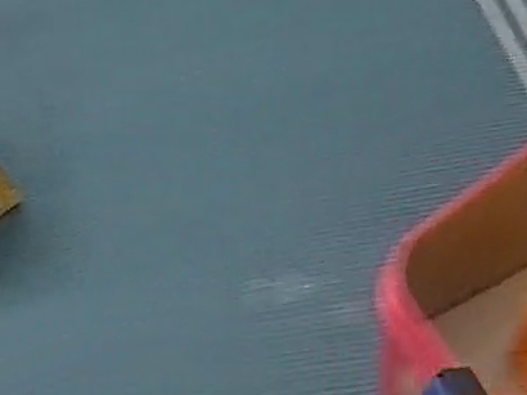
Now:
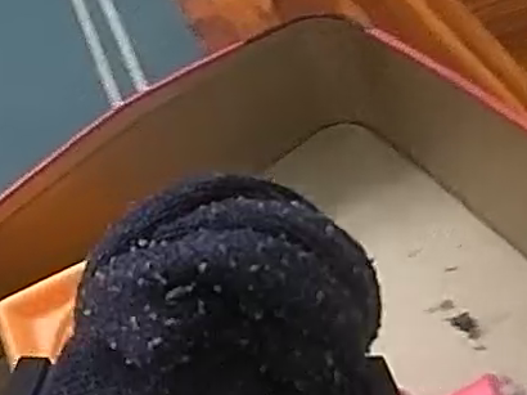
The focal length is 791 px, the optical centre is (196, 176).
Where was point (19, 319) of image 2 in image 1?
out of view
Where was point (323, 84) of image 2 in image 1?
out of view
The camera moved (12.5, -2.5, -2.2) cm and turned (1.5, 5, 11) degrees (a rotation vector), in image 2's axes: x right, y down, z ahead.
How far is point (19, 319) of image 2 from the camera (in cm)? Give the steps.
Same point in image 1: out of view, so can't triangulate
Depth ~ 20.3 cm
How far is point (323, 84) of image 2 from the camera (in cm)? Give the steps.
Same point in image 1: out of view, so can't triangulate
Depth ~ 26.5 cm
